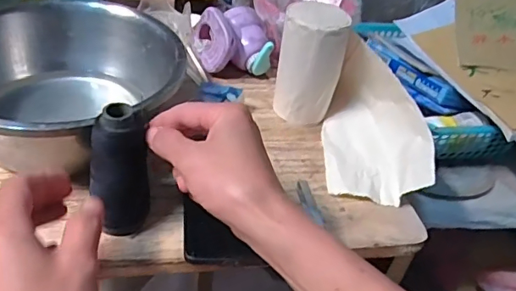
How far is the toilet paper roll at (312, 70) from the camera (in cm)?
53.2
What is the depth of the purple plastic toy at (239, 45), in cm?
61.0
